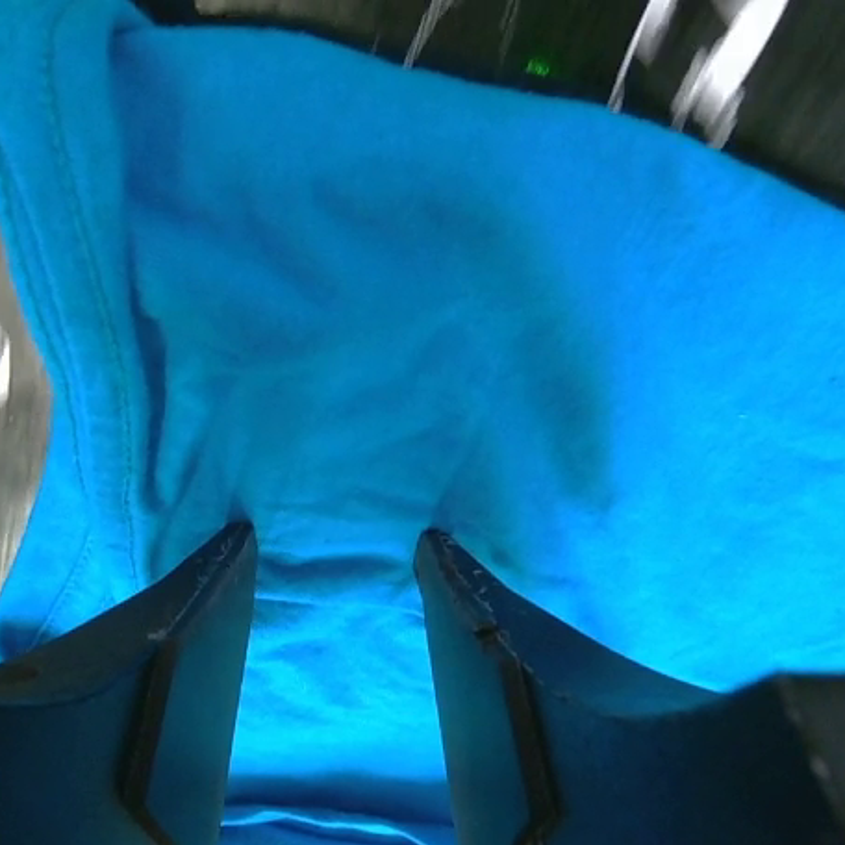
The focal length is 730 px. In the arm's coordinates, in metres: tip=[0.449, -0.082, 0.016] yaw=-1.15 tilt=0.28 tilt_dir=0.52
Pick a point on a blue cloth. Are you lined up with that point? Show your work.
Blue cloth: at (353, 301)
Spot straight below the gripper: (336, 545)
Gap right in the image ≈ 0.003 m
Gap up in the image ≈ 0.053 m
Image right, in the arm's axes = (cos(yaw), sin(yaw)) = (cos(-1.15), sin(-1.15)) = (0.408, -0.913)
Image up, in the arm's axes = (-sin(yaw), cos(yaw)) = (0.913, 0.408)
Move = gap right × image right + gap up × image up = 0.003 × (0.408, -0.913) + 0.053 × (0.913, 0.408) = (0.050, 0.019) m
Goal = tip + move = (0.449, -0.082) + (0.050, 0.019) = (0.499, -0.063) m
Length of the move = √(0.050² + 0.019²) = 0.053 m
Lined up (within 0.02 m)? 0.053 ≥ 0.02, so no
